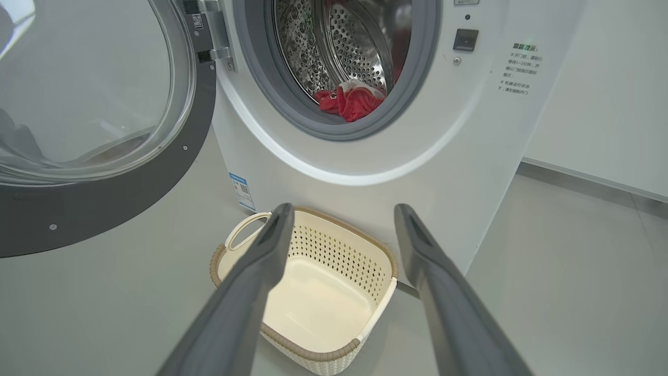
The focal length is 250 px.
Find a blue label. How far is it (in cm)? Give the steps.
Location: (241, 190)
Edges: (236, 175), (249, 209)
Size in the image = √((249 - 236)² + (209 - 175)²) = 36 px
True size ≈ 9.9 cm
Depth = focal length · true size / size in the image = 250 · 9.9 / 36 = 68.8 cm
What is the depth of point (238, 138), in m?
0.545
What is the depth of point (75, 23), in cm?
28.9
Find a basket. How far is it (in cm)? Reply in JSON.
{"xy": [313, 292], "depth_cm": 54.9}
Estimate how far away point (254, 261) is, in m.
0.078
